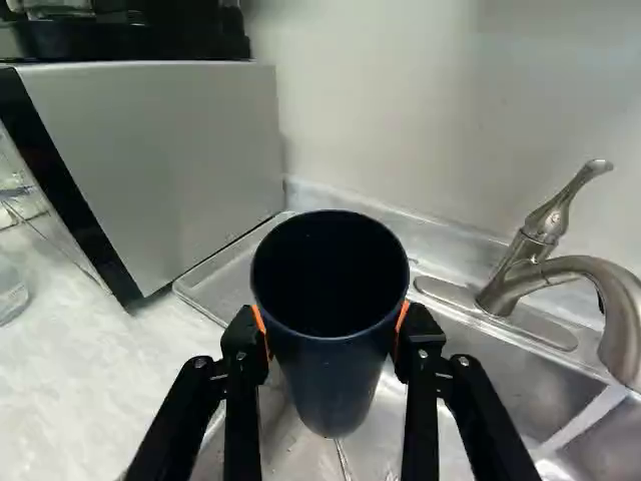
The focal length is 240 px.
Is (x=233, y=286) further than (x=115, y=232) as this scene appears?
Yes

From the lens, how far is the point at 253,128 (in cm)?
43.3

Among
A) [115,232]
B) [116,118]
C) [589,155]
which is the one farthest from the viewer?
[589,155]

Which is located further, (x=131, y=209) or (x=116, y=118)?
(x=131, y=209)

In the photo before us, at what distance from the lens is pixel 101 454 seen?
23.9cm

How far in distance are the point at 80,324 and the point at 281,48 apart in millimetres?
598

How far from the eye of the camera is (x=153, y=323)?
1.202ft

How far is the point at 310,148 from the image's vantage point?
1.822 feet

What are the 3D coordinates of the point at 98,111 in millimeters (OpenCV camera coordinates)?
(-244, -147, 246)

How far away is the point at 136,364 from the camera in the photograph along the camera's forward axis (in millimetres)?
316

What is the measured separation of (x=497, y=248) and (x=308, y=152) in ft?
1.45

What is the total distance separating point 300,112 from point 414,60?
0.24m

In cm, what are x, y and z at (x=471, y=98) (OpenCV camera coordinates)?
(22.3, -23.9, 37.2)

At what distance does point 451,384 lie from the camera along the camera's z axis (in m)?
0.11

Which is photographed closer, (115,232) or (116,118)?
(116,118)

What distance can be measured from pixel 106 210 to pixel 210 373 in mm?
288

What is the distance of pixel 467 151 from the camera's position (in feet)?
1.34

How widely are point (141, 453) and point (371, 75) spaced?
0.53 meters

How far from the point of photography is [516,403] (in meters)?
0.42

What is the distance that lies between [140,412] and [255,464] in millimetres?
297

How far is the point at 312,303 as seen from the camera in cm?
19.3

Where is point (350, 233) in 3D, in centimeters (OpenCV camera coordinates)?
(1.4, -1.1, 16.2)

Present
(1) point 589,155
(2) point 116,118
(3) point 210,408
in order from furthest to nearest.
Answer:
1. (1) point 589,155
2. (2) point 116,118
3. (3) point 210,408
